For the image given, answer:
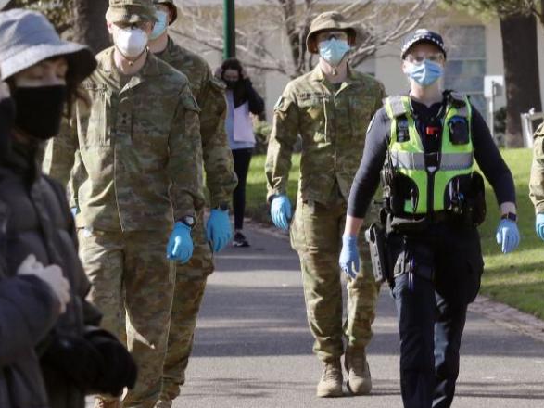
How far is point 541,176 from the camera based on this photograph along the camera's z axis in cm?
1831

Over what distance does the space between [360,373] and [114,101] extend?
4.40m

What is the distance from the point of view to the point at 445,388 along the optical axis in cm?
1485

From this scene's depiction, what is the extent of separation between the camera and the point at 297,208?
61.8 feet

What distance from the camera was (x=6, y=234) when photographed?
24.7ft

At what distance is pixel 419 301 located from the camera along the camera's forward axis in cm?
1447

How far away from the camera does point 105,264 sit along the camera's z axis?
565 inches

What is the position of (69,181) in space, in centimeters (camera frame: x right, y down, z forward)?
(-89, -10, 1489)

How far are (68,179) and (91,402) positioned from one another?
7.37 feet

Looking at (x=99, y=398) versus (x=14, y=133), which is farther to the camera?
(x=99, y=398)

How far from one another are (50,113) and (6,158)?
29.1 inches

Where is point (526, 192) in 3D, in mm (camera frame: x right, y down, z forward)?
(3378, -154, 44961)

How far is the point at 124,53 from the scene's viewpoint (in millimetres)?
14388

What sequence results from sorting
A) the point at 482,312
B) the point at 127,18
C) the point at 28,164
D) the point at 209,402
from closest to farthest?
the point at 28,164 → the point at 127,18 → the point at 209,402 → the point at 482,312

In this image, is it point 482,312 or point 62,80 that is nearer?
point 62,80

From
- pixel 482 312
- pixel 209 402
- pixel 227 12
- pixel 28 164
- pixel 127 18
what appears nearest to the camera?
pixel 28 164

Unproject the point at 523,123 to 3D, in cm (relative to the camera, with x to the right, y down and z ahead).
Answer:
(534, -170, 7206)

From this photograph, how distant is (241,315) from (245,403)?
23.7ft

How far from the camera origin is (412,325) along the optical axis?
1446 centimetres

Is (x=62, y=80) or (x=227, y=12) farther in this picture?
(x=227, y=12)

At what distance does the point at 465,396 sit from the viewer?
18273 millimetres

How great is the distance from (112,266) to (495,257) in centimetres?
1853

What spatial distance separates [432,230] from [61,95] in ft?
21.1
